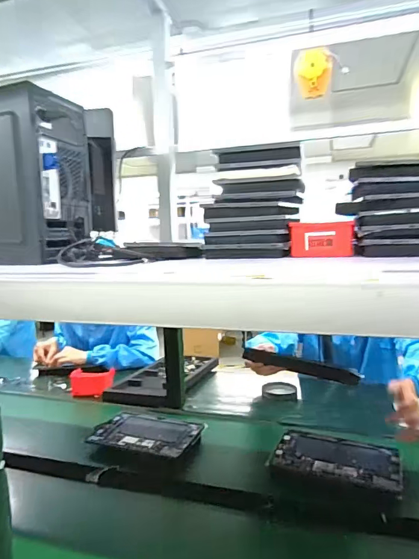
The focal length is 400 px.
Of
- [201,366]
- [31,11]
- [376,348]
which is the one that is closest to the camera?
[376,348]

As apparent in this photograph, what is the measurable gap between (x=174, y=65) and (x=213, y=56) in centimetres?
17.1

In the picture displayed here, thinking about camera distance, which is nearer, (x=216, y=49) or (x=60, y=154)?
(x=60, y=154)

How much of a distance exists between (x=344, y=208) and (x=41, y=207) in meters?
0.583

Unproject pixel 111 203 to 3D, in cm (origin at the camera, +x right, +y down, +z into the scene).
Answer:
(-25.1, -19.2, 101.4)

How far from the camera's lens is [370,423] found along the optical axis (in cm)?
126.0

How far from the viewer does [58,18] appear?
2.315m

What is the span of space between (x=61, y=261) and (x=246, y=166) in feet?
1.253

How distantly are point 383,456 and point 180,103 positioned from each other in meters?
0.974

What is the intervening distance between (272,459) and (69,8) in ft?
8.423

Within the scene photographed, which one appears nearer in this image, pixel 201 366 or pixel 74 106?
pixel 74 106

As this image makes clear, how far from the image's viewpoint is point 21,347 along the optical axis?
1844mm

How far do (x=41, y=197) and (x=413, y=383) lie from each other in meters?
0.952

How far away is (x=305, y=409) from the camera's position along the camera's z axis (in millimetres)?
1405

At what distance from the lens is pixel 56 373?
1.478m

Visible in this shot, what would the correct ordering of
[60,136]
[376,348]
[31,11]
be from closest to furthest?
[60,136], [376,348], [31,11]

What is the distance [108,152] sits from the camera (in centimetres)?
98.8

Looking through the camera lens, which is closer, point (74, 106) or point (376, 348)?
point (74, 106)

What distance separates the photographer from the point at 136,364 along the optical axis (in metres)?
1.521

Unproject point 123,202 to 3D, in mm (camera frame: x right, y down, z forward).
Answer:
(-247, -221, 1145)

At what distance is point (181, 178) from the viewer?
3.483ft

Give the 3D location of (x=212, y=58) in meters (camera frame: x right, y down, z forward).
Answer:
(0.010, -0.639, 1.150)

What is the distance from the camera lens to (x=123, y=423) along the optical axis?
3.365 feet
